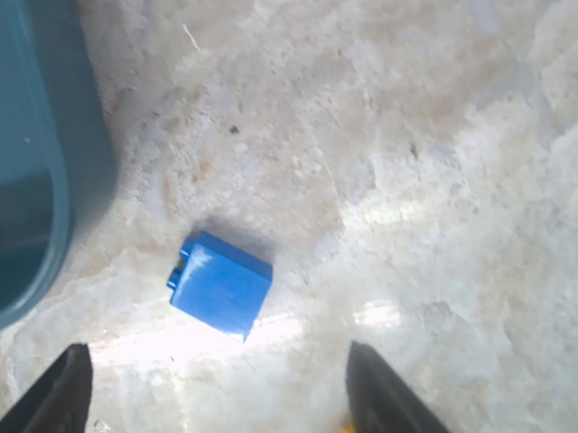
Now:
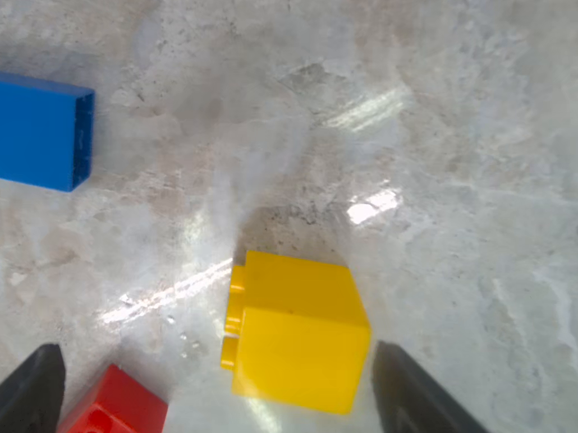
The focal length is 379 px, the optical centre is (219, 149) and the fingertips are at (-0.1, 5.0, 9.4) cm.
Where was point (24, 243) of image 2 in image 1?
[175, 356]
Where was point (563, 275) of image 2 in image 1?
out of view
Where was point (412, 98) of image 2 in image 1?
[510, 349]
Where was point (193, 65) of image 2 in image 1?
[352, 274]
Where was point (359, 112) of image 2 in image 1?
[468, 345]
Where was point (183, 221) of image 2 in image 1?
[309, 380]
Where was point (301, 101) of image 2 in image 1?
[426, 323]
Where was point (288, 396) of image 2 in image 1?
out of view
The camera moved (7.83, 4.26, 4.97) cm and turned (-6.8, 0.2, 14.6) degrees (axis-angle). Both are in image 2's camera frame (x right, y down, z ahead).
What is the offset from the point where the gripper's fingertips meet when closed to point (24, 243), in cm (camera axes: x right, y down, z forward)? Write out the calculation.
Match in image 1: (175, 356)
Lens distortion: small
Without the rotation = (175, 356) rotated by (6.8, -0.2, -14.6) degrees = (221, 306)
Shift in x = 221 - 24 = 197 px
Pixels from centre = 221 - 219 = 2 px
Depth = (focal length · move right - pixels from centre · move ahead) / shift = (379 · 7.83 - 2 · 4.97) / 197 = (2967.57 - 9.94) / 197 = 2957.63 / 197 = 15.0 cm
Right of the camera ≈ -7.7 cm
Down from the camera ≈ 3.5 cm
From the fingertips = (right, down, depth) - fingertips = (-7.7, 3.5, 15.0) - (-0.1, 5.0, 9.4) = (-7.6, -1.5, 5.6) cm
If I closed now, would that point be between the fingertips? no
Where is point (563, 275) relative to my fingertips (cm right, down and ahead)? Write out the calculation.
Match in image 1: out of view, so can't triangulate
Depth ≈ 13.2 cm
Right of the camera ≈ 12.1 cm
Down from the camera ≈ 4.1 cm
From the fingertips = (right, down, depth) - fingertips = (12.1, 4.1, 13.2) - (-0.1, 5.0, 9.4) = (12.2, -0.9, 3.8) cm
If I closed now, would that point be between the fingertips? no
